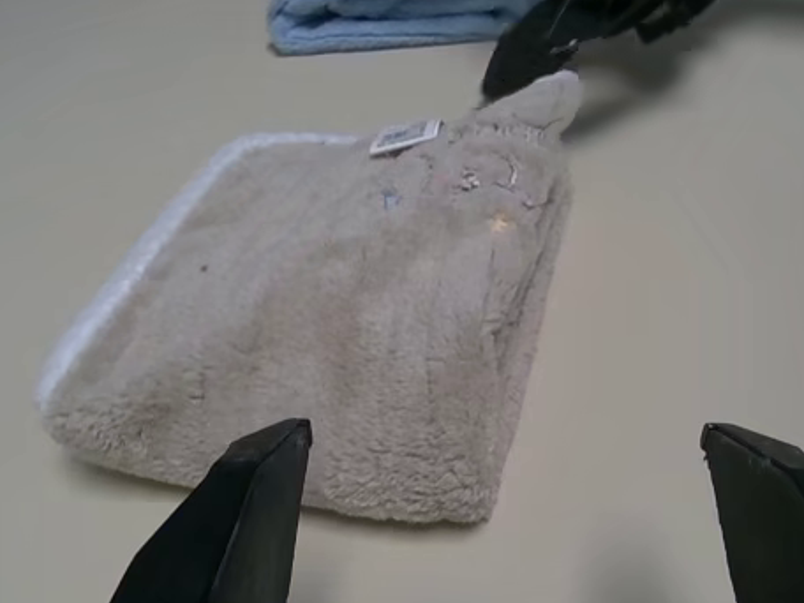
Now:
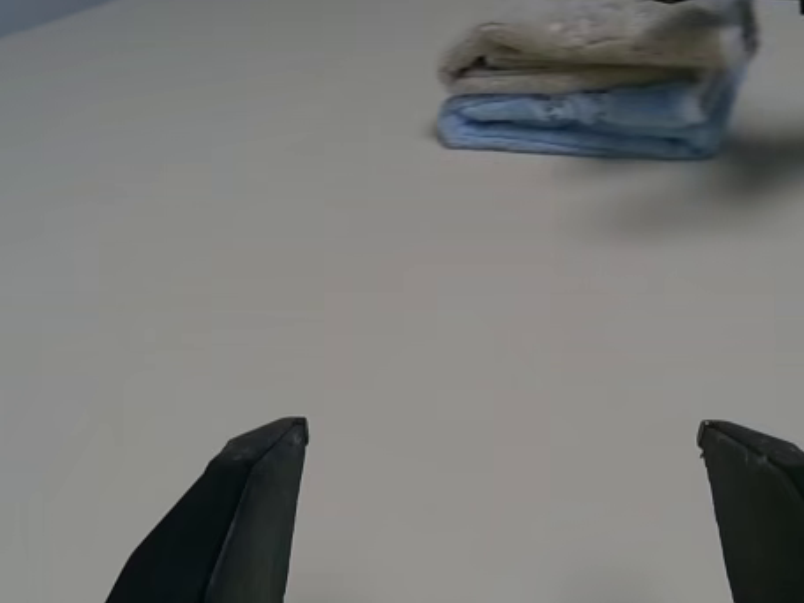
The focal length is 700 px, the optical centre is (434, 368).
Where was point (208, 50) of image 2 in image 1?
out of view
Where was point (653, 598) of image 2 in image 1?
[544, 461]
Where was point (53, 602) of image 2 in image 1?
out of view
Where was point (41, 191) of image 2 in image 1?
out of view
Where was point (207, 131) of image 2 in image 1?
[13, 71]
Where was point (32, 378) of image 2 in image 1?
out of view
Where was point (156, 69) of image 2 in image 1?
out of view
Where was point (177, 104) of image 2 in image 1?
out of view
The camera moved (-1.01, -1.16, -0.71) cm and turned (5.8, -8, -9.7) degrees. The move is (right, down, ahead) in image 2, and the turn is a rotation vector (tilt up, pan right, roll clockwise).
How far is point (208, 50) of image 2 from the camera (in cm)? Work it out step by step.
In image 1: out of view, so can't triangulate
Depth ~ 76.7 cm
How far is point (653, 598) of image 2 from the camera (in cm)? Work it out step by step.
In image 1: (544, 461)
Lens distortion: small
Corrected for the turn = (544, 461) rotated by (-5.8, 8, 9.7) degrees = (625, 565)
Disparity in y = 565 - 598 = -33 px
Pixels from centre = 565 - 368 = 197 px
Depth = (focal length * move down - pixels from centre * move ahead) / disparity = (700 * (-1.16) - 197 * (-0.71)) / (-33) = (-812 - (-139.87)) / (-33) = -672.13 / (-33) = 20.4 cm
